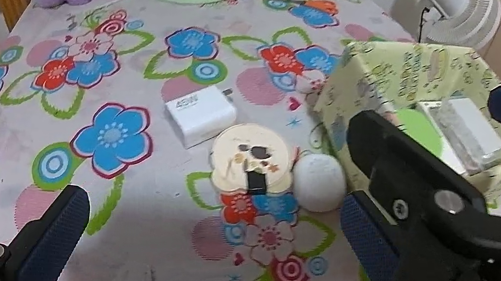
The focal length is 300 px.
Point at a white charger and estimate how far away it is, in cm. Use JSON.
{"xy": [200, 113], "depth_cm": 28.1}
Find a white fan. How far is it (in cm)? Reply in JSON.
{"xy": [461, 9], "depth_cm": 59.1}
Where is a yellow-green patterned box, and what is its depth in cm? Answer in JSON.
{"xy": [397, 73], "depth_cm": 26.0}
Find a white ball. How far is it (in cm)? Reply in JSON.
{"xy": [320, 181], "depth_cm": 23.4}
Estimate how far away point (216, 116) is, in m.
0.280
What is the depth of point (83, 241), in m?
0.212
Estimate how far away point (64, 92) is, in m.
0.337
